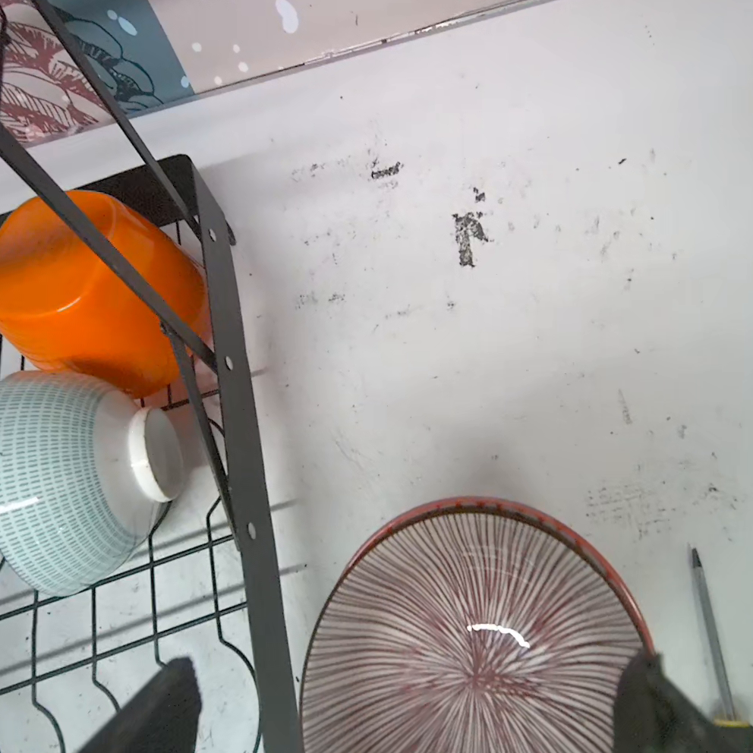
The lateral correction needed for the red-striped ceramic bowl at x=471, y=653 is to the right.
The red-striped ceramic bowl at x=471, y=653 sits 183mm from the camera.
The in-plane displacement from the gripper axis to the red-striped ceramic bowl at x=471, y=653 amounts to 24mm to the right and 73mm down.
